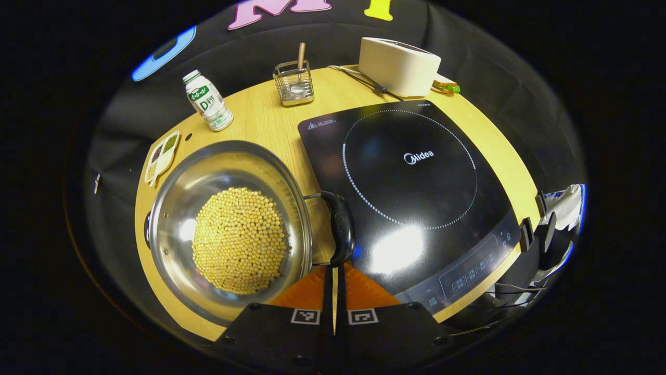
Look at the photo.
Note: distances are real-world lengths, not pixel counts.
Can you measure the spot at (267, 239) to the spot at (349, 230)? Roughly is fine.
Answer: 13 centimeters
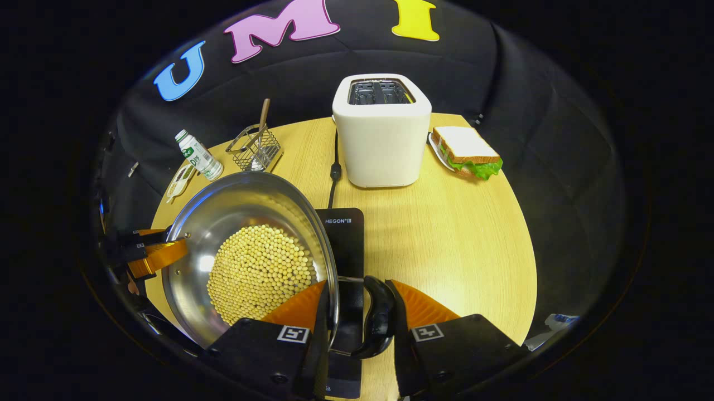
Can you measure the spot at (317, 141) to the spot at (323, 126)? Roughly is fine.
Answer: 8 centimeters
